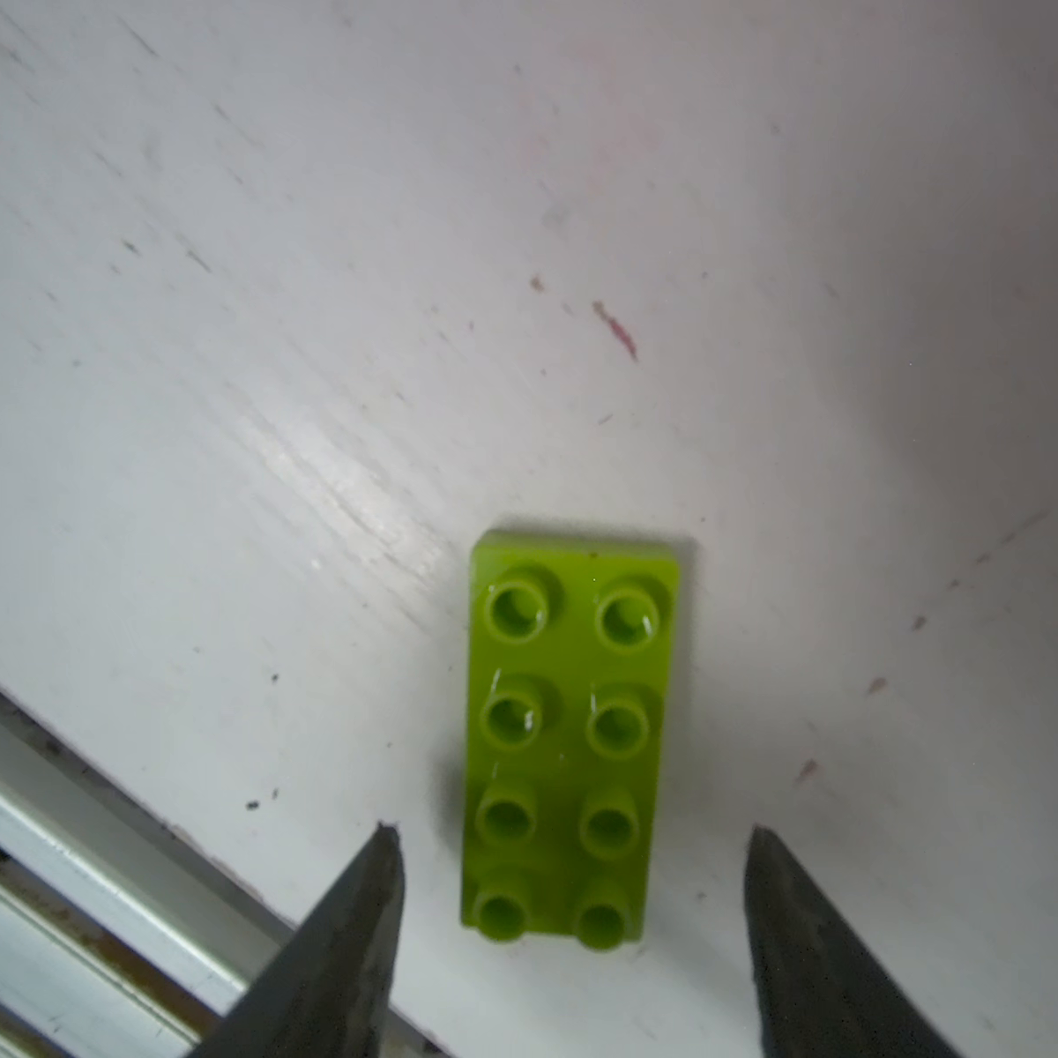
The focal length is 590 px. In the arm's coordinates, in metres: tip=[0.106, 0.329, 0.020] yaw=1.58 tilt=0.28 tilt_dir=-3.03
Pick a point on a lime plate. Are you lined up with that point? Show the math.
Lime plate: pixel (569, 732)
Where the gripper would land: (566, 848)
Offset right in the picture ≈ 0.001 m
Offset up in the picture ≈ 0.020 m
Picture right, in the arm's axes = (cos(yaw), sin(yaw)) = (cos(1.58), sin(1.58)) = (-0.009, 1.000)
Picture up, in the arm's axes = (-sin(yaw), cos(yaw)) = (-1.000, -0.009)
Move = offset right × picture right + offset up × picture up = 0.001 × (-0.009, 1.000) + 0.020 × (-1.000, -0.009) = (-0.020, 0.001) m
Goal = tip + move = (0.106, 0.329) + (-0.020, 0.001) = (0.086, 0.330) m
Length of the move = √((-0.020)² + 0.001²) = 0.02002 m
Lined up (within 0.02 m)? 0.02002 ≥ 0.02, so no
